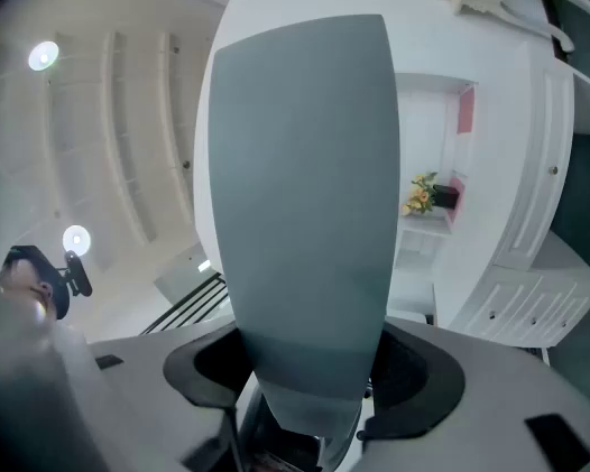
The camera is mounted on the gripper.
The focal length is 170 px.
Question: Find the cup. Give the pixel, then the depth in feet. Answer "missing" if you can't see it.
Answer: missing

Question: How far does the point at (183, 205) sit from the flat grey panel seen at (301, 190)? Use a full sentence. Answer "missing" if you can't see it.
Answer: The distance separating the flat grey panel seen at (301, 190) and the point at (183, 205) is roughly 16.4 ft.

